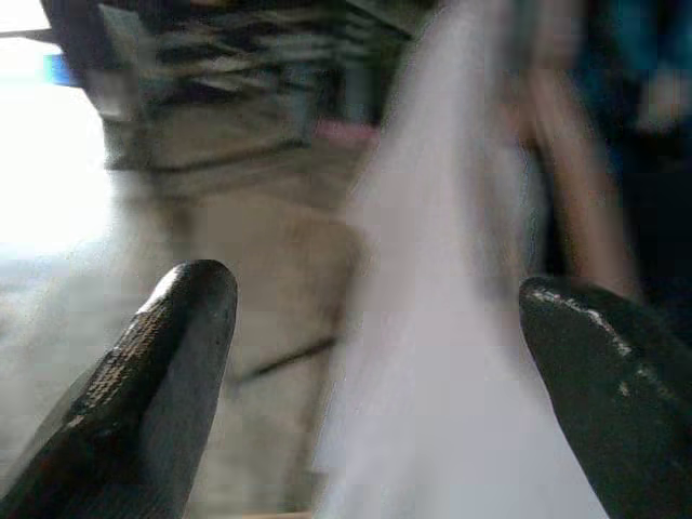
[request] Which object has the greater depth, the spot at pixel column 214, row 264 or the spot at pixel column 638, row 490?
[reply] the spot at pixel column 214, row 264
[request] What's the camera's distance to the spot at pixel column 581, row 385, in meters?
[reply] 0.078 m
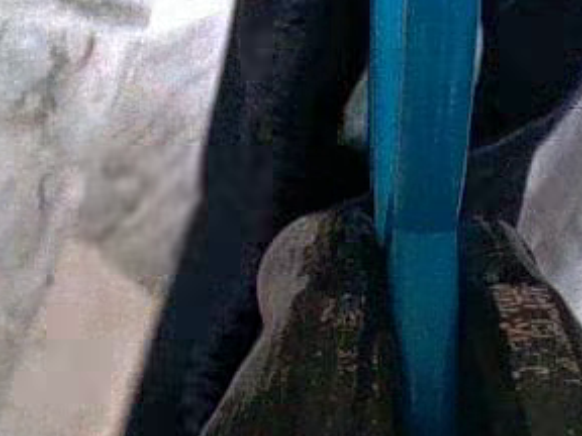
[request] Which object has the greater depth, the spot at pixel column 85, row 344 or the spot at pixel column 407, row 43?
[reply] the spot at pixel column 85, row 344
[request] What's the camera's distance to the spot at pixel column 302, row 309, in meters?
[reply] 0.073 m
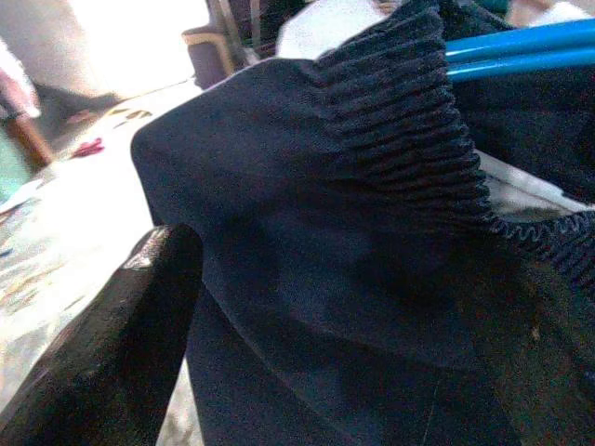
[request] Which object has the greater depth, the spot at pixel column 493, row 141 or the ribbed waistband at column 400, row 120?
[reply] the spot at pixel column 493, row 141
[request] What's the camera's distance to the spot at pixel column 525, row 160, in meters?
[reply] 0.110 m
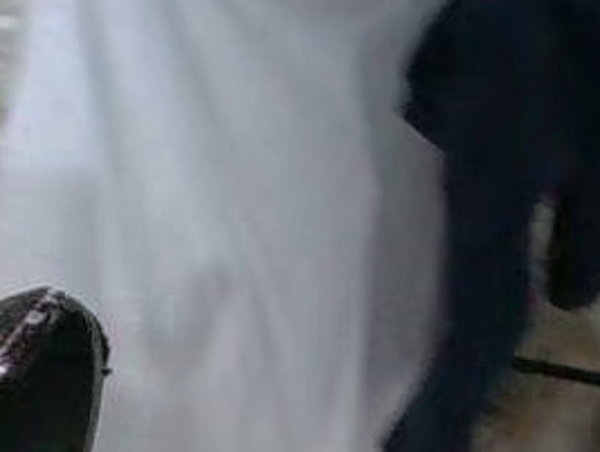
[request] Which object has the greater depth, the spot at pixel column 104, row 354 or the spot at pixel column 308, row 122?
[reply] the spot at pixel column 308, row 122
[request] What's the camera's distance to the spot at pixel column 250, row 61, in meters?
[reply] 0.407 m
